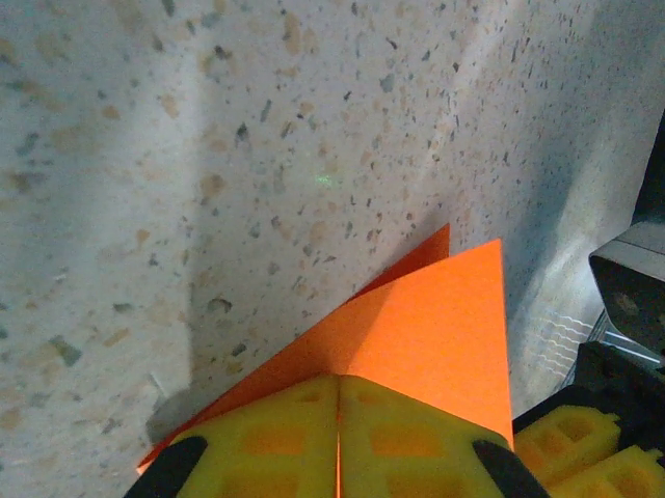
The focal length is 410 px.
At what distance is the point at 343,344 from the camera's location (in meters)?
0.09

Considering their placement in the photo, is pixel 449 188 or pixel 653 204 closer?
pixel 449 188

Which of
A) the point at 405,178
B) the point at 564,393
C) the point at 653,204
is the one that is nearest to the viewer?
the point at 405,178

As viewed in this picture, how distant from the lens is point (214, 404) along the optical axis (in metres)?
0.07

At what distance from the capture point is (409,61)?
0.08 metres

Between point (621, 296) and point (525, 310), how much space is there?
0.06 m

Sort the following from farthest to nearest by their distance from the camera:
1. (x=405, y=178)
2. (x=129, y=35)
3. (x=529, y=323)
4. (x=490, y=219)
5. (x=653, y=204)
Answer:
(x=653, y=204), (x=529, y=323), (x=490, y=219), (x=405, y=178), (x=129, y=35)

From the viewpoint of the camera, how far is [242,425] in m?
0.07

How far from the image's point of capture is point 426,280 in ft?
0.36

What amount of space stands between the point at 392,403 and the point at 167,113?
6.1 cm

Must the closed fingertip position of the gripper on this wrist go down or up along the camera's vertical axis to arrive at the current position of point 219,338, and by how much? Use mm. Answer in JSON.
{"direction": "up", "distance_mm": 19}

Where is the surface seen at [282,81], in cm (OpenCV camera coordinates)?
(-0.8, -2.6, 6.2)

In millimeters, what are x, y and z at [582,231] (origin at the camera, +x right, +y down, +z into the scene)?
(168, -11, 270)

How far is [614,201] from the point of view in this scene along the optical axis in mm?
332

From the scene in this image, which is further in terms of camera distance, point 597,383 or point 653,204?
point 653,204

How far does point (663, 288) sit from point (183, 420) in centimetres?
14.5

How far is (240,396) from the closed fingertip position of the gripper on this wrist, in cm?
2.7

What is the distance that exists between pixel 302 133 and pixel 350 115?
12mm

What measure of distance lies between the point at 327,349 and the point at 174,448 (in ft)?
0.12

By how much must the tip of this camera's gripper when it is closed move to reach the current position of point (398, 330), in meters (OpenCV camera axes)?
(0.016, -0.012, 0.015)

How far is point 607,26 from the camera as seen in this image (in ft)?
0.59

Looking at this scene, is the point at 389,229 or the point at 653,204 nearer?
the point at 389,229

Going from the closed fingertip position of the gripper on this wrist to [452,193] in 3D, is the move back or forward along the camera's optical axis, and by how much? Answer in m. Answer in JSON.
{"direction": "forward", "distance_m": 0.021}

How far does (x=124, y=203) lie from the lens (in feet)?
0.17

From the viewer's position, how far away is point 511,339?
0.21 m

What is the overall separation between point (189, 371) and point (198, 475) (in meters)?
0.02

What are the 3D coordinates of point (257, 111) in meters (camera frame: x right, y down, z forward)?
(-0.011, -0.021, 0.060)
